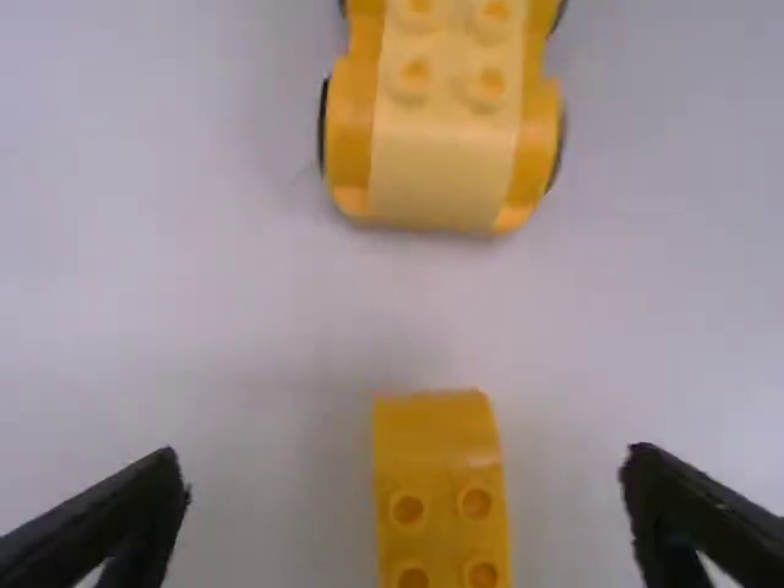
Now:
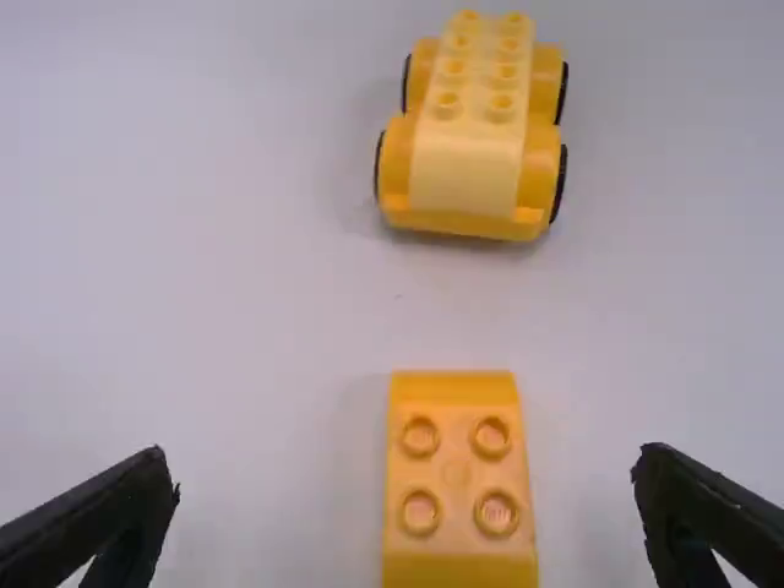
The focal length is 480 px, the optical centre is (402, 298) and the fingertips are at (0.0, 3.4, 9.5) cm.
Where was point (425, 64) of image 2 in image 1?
out of view
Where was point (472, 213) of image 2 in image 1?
[448, 215]
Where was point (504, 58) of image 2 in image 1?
out of view
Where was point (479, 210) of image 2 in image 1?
[458, 213]
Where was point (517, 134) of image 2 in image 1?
[510, 121]
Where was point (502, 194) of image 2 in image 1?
[488, 199]
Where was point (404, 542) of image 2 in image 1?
out of view
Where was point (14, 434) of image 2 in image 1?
out of view
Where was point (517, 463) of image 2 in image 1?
[499, 519]
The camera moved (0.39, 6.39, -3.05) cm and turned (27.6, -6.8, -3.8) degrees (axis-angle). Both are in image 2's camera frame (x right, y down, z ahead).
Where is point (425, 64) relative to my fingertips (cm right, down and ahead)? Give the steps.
Same point in image 1: out of view, so can't triangulate
Estimated depth ≈ 17.2 cm
Right of the camera = (x − centre x) × depth ÷ focal length = (425 − 402) × 17.2 ÷ 480 = 0.8 cm
Down from the camera = (y − centre y) × depth ÷ focal length = (64 − 298) × 17.2 ÷ 480 = -8.4 cm
Offset = (right, down, depth) − fingertips = (0.8, -8.4, 17.2) − (0.0, 3.4, 9.5) = (0.8, -11.8, 7.7) cm
Between the fingers? no
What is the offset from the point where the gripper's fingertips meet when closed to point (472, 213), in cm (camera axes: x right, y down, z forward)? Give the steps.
Same point in image 1: (448, 215)
Lens distortion: small
Without the rotation = (448, 215) rotated by (-27.6, 6.8, 3.8) degrees = (508, 458)
Shift in y = 458 − 213 = 245 px
Pixels from centre = 458 − 298 = 160 px
Depth = (focal length × move down − pixels from centre × move ahead) ÷ shift = (480 × 6.39 − 160 × (-3.05)) ÷ 245 = (3067.2 − (-488)) ÷ 245 = 3555.2 ÷ 245 = 14.5 cm
Right of the camera = (x − centre x) × depth ÷ focal length = (472 − 402) × 14.5 ÷ 480 = 2.1 cm
Down from the camera = (y − centre y) × depth ÷ focal length = (213 − 298) × 14.5 ÷ 480 = -2.6 cm
Offset = (right, down, depth) − fingertips = (2.1, -2.6, 14.5) − (0.0, 3.4, 9.5) = (2.1, -6.0, 5.0) cm
Between the fingers? no
